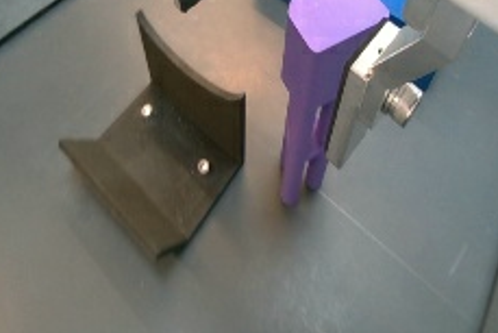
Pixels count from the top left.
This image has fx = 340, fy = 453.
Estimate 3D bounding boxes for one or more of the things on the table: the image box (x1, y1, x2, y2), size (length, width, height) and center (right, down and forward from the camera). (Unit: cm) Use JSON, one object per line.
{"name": "black plastic bracket", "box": [59, 13, 246, 259], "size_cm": [11.8, 10.4, 6.3], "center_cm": [-8.2, -2.3, 28.9]}

